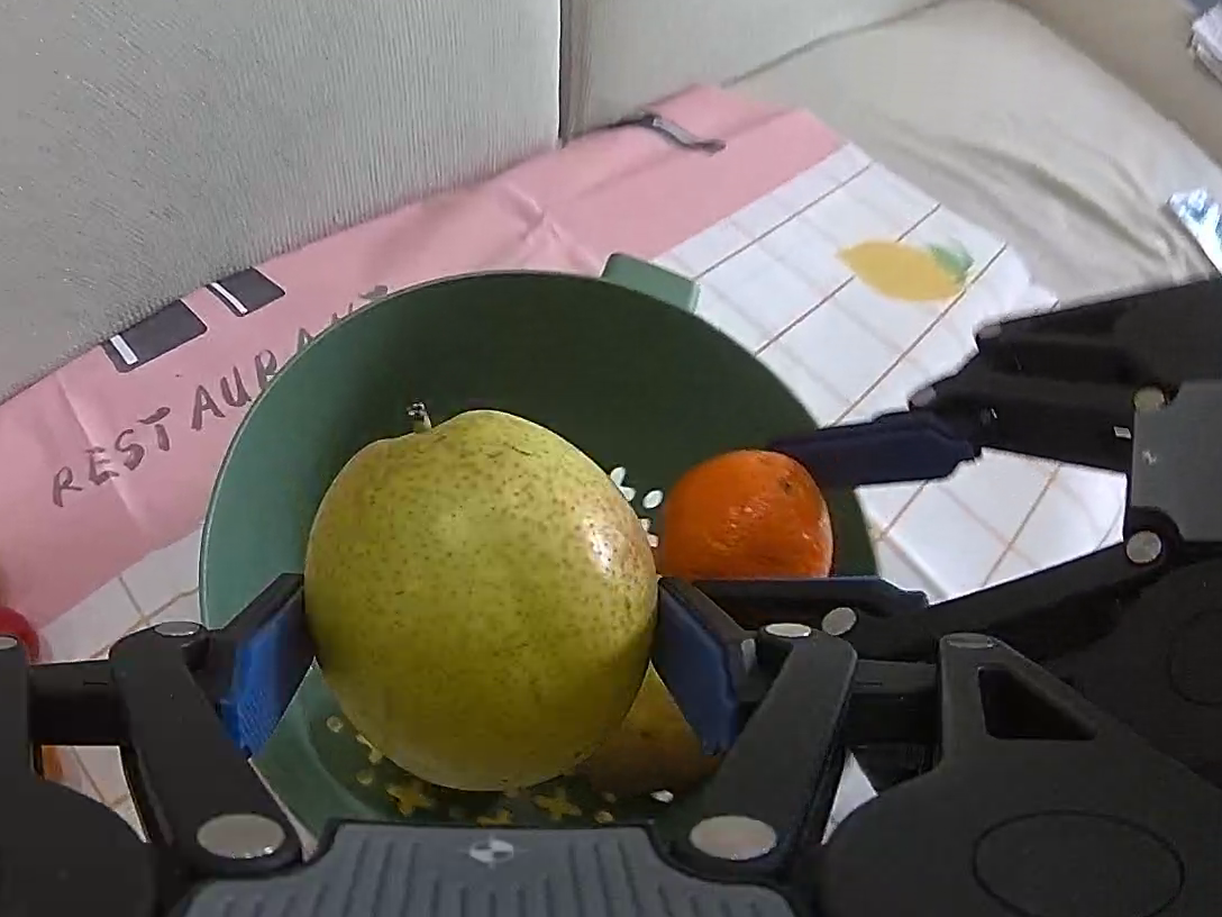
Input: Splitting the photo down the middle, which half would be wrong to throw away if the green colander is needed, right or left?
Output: left
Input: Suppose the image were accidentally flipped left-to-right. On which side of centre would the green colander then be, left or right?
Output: right
